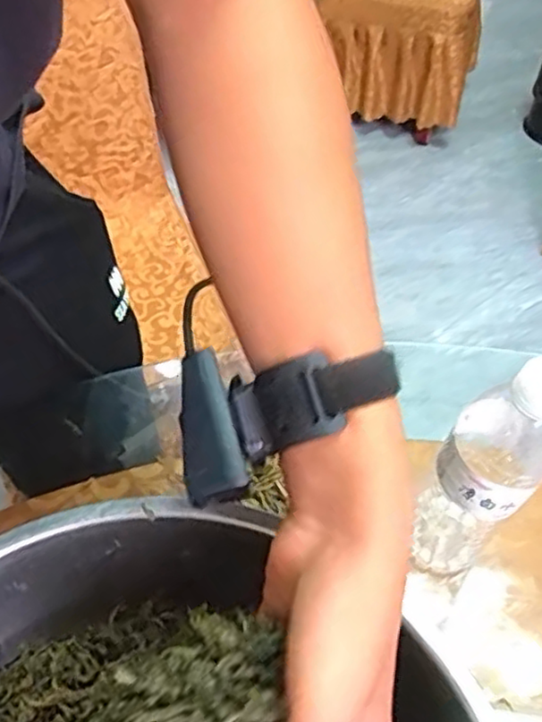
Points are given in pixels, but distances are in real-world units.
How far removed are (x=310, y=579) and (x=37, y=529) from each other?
0.555 feet

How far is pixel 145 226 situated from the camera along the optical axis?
4.114 ft

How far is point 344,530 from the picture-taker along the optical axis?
27.8 cm

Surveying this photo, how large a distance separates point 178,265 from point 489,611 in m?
0.883

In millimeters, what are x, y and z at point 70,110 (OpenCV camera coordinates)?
(-341, -425, 1151)

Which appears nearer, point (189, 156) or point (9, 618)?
point (189, 156)

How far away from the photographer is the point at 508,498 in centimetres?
40.4

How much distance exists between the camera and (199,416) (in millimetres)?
311

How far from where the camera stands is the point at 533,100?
228.4 cm

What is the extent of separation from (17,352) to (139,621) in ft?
0.904

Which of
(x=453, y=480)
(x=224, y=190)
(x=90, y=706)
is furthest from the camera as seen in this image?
(x=453, y=480)

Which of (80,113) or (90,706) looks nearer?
(90,706)

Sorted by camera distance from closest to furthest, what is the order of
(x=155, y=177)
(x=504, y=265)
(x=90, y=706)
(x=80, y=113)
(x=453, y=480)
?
(x=90, y=706) < (x=453, y=480) < (x=80, y=113) < (x=155, y=177) < (x=504, y=265)

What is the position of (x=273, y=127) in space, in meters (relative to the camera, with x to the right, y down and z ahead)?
(0.001, -0.098, 0.286)

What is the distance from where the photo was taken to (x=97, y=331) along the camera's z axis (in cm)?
61.3

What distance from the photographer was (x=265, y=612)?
0.325 metres

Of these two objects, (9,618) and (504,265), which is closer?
(9,618)

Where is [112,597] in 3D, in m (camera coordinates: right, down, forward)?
(-0.097, 0.145, 0.412)

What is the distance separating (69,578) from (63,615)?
0.118ft

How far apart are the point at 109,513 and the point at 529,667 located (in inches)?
12.20

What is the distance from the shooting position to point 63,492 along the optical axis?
556 mm

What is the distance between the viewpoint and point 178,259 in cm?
123.4

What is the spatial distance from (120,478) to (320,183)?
1.157 feet
